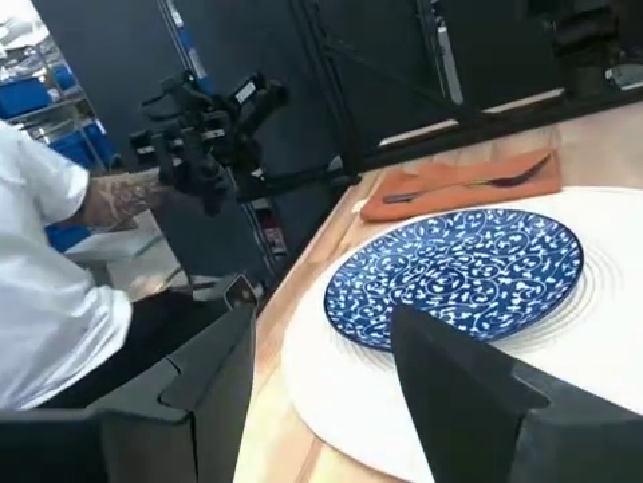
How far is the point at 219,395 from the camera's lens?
0.221 ft

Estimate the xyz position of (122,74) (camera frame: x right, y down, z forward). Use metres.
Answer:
(-0.842, -0.707, 1.760)

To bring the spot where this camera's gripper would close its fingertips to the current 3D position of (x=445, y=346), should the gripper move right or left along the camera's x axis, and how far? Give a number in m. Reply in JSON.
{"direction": "right", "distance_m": 0.022}

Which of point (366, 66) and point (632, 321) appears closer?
point (632, 321)

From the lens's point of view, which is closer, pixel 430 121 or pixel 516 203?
pixel 516 203

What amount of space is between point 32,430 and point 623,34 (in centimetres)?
77.2

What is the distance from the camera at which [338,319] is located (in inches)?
14.56

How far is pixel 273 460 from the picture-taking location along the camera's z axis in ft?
0.955

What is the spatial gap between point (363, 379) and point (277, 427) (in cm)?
7.3

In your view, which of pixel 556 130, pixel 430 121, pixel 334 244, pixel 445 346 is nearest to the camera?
pixel 445 346

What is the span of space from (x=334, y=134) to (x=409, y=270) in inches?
16.92

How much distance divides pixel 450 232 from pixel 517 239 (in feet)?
0.233

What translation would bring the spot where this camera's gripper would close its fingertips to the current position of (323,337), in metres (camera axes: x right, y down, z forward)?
(0.001, 0.065, 0.273)

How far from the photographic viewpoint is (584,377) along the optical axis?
0.888 ft

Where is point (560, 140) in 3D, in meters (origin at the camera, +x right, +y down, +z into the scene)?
(0.316, -0.135, 0.606)

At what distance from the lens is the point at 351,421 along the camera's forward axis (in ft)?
0.972

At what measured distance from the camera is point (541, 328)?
315mm

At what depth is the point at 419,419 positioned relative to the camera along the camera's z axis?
0.091m

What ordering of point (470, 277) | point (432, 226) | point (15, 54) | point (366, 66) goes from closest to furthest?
point (470, 277), point (432, 226), point (366, 66), point (15, 54)

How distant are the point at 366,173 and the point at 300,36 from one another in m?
0.256

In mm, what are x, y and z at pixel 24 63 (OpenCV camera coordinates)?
(-1977, -1187, 2702)

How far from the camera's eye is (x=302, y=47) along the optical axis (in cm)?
74.4

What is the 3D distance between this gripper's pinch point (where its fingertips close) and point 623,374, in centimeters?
23.8

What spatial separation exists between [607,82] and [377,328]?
0.544m

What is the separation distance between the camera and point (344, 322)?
365 millimetres

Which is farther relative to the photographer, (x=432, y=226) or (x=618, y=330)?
(x=432, y=226)

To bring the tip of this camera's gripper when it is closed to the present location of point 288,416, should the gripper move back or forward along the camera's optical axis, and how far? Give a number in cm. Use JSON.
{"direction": "forward", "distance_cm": 21.3}
